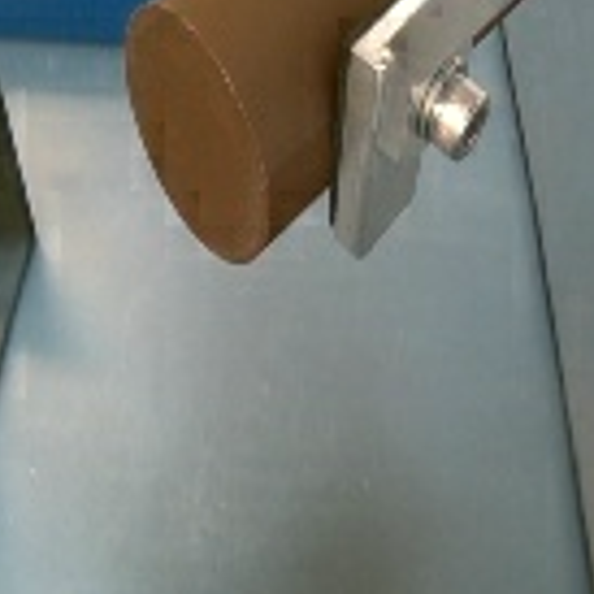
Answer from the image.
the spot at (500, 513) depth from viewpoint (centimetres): 28.3
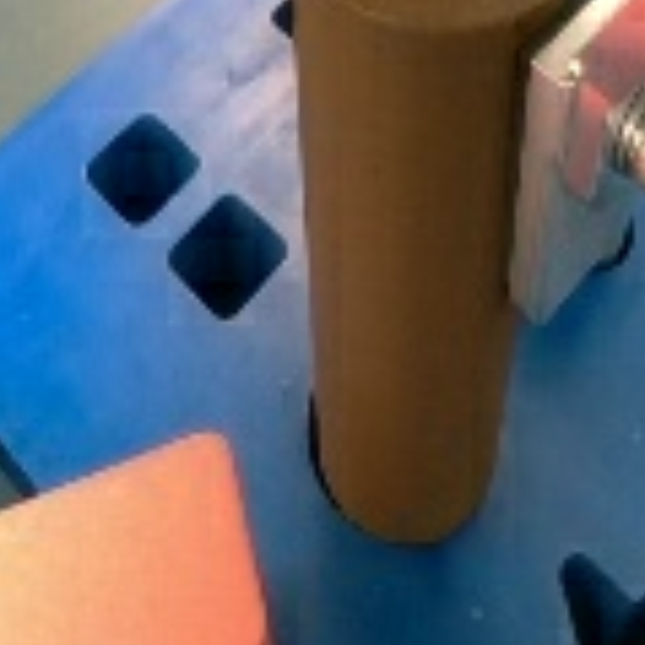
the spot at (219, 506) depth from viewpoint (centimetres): 13.2
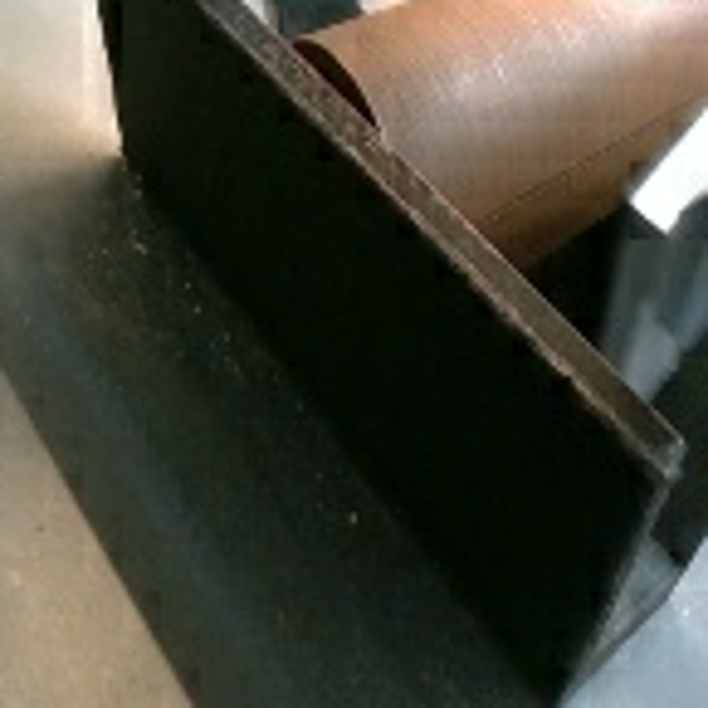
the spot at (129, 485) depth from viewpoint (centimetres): 9.0
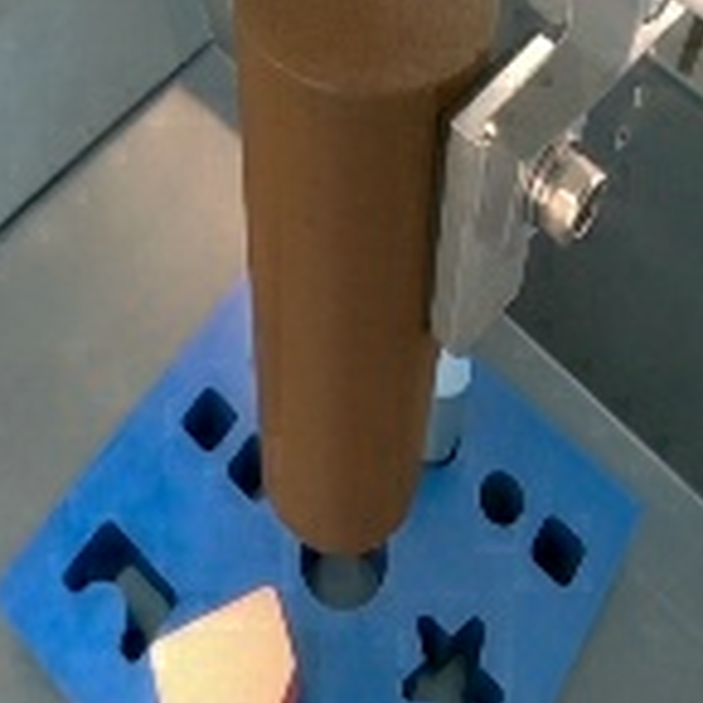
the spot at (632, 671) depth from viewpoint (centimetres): 39.8
